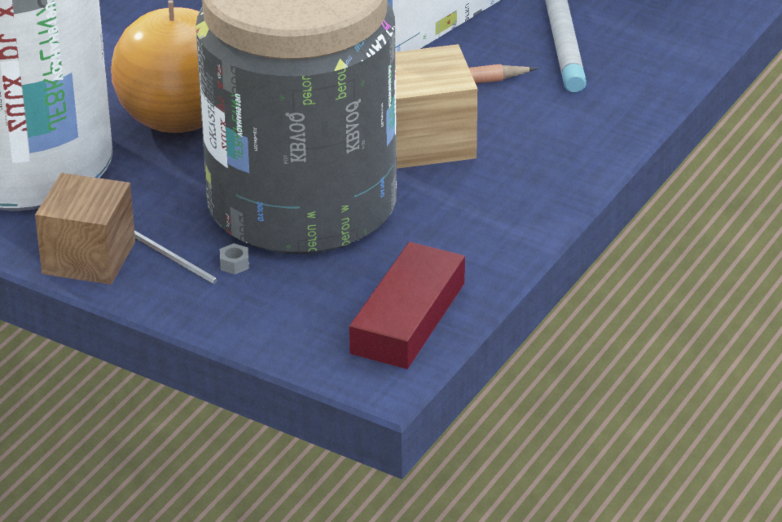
[request] What's the range from the camera to the spot at pixel (116, 100)?
A) 809 mm
B) 1274 mm
[reply] B
[request] Quick one: depth of the spot at pixel (58, 267)?
A) 2071 mm
B) 6644 mm
C) 1156 mm
D) 3710 mm
[reply] C
[request] does the camera sit more than 560 mm from the nut seen at (234, 258)
A) No
B) Yes
[reply] B
[request] So which is further, the spot at pixel (196, 441) or the spot at pixel (275, 15)?
A) the spot at pixel (196, 441)
B) the spot at pixel (275, 15)
[reply] A
[request] Guess how far the block seen at (85, 228) is from the lens.
A) 3297 mm
B) 1138 mm
C) 1937 mm
[reply] B
[request] Measure how far the nut seen at (234, 258) and the block seen at (85, 228) are from each other.
A) 69 mm
B) 16 mm
C) 8 mm
D) 34 mm
[reply] A
